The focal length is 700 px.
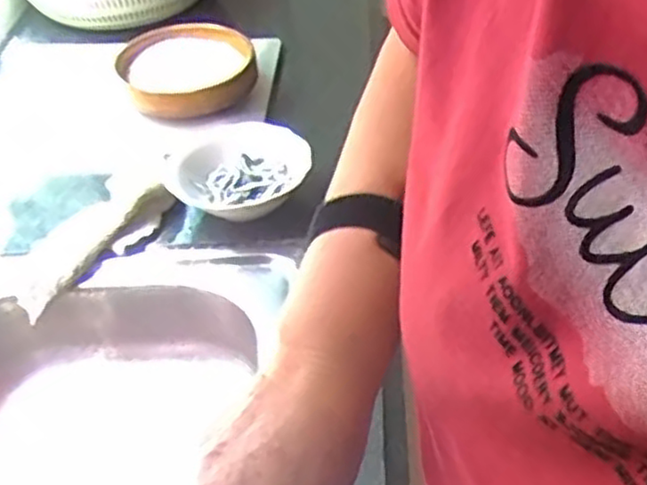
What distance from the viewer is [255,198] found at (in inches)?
28.07

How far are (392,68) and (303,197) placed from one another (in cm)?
32.1

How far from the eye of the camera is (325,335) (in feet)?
1.080

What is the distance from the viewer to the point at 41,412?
27.44 inches

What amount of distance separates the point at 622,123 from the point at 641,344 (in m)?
0.058

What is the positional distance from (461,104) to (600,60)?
2.97 inches

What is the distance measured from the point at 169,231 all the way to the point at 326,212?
384 millimetres

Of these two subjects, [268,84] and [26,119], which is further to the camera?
[26,119]

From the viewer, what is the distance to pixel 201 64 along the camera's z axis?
91.4 cm

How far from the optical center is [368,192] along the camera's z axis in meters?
0.361

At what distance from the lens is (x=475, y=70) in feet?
0.809

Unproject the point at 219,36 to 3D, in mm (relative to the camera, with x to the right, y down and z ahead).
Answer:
(-116, -237, 895)

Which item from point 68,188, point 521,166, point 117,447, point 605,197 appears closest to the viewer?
point 605,197

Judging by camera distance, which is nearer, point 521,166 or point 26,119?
point 521,166

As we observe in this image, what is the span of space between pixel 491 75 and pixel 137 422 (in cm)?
56.6

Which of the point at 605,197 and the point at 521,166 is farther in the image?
the point at 521,166

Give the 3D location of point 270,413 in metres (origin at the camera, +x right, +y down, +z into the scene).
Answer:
(-0.024, 0.079, 0.323)

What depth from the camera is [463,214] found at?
242mm

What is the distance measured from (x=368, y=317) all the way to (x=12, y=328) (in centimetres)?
50.6

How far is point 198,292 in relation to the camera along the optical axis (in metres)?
0.677

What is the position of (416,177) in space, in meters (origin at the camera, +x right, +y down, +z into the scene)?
(0.038, -0.026, 0.288)

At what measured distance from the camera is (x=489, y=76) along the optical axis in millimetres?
239

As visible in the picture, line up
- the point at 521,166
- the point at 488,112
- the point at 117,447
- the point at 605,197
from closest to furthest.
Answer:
the point at 605,197
the point at 521,166
the point at 488,112
the point at 117,447
